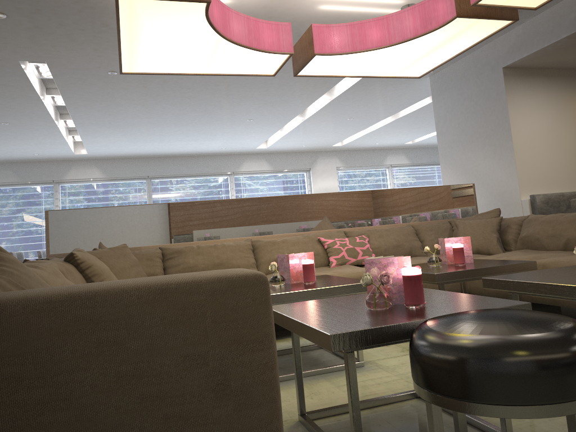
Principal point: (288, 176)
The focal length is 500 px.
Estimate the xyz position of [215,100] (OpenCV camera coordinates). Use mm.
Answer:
(-952, -999, 6547)

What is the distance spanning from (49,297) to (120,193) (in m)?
9.88

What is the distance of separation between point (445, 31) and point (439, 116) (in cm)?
302

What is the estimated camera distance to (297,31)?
452 centimetres

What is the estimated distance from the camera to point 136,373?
75 cm

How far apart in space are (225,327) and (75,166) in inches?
389

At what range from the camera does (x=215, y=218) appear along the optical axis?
158 inches

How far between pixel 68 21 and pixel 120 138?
447 centimetres

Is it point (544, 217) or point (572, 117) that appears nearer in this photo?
point (544, 217)

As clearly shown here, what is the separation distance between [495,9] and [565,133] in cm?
273

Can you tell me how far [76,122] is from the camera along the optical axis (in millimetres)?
7027

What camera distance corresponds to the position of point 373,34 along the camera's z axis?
11.4 feet

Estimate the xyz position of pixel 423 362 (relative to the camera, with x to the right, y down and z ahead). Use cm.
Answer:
(30, 42, 112)

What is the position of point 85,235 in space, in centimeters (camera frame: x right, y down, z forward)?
(-151, 44, 371)

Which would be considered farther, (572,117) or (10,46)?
(572,117)

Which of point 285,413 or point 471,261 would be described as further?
point 471,261

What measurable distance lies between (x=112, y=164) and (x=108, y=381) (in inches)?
388

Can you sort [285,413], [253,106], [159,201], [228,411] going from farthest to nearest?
1. [159,201]
2. [253,106]
3. [285,413]
4. [228,411]

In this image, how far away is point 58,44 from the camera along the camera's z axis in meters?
4.36

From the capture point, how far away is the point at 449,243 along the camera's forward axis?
9.96 feet

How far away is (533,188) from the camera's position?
501cm

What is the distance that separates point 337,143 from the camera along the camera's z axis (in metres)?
10.5

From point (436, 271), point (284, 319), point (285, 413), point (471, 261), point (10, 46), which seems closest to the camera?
point (284, 319)
